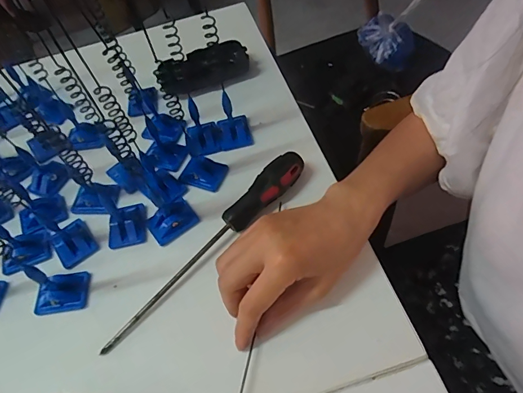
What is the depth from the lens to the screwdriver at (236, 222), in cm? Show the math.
Edge pixels: (100, 354), (299, 155)
Actual size across the view ~ 24.9 cm
Size in the image = sqrt((299 - 100)**2 + (354 - 155)**2) = 281 px
Focal length ~ 390 px
Depth = focal length * actual size / size in the image = 390 * 24.9 / 281 = 34.6 cm
